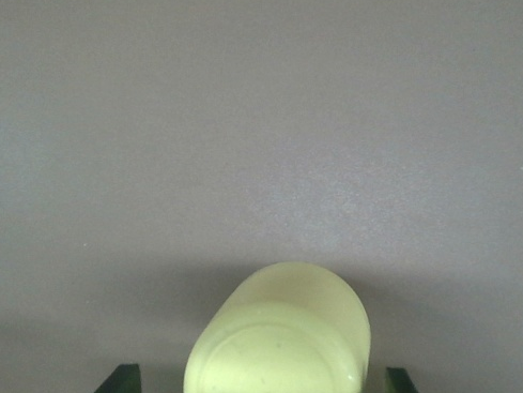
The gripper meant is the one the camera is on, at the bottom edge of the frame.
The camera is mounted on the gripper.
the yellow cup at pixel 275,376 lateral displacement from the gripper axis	Right: 0.5 cm
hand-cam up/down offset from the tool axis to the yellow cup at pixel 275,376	Up: 2.0 cm
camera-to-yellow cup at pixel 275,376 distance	12.4 cm
